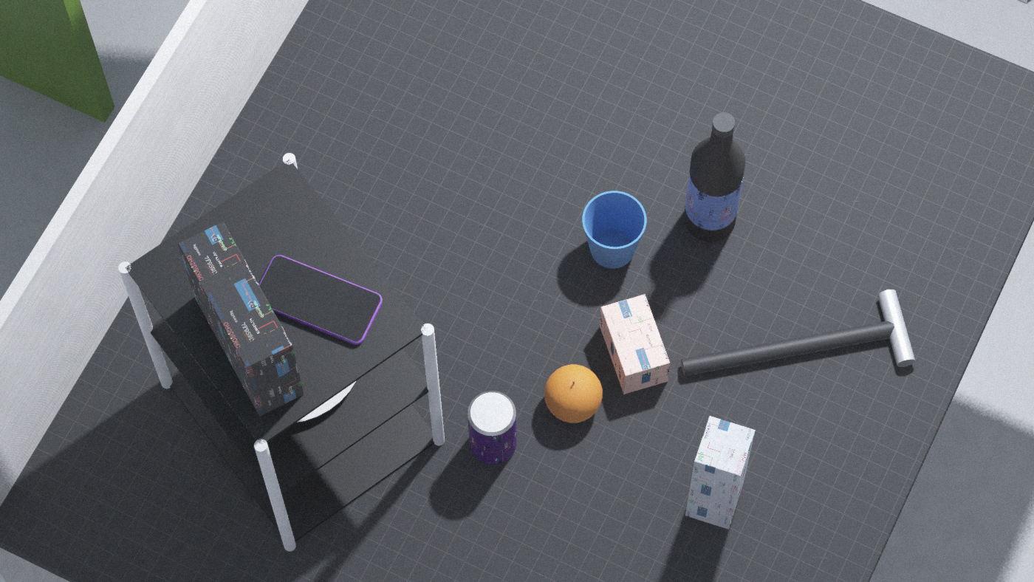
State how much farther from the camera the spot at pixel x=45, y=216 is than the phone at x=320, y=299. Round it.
1.5 metres
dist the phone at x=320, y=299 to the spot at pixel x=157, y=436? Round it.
0.5 metres
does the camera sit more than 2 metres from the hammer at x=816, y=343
Yep
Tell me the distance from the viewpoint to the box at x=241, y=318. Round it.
3.0 metres
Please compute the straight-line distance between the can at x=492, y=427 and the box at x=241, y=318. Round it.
0.5 metres
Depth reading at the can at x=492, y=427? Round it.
3.4 metres
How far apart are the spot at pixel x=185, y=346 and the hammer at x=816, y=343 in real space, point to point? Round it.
0.9 metres
